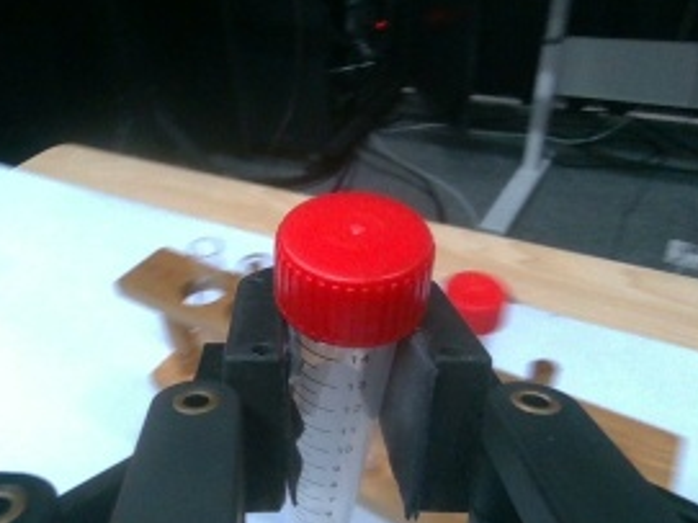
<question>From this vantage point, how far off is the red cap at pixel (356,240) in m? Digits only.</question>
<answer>0.064</answer>
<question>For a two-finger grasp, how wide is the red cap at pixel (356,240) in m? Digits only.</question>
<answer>0.017</answer>
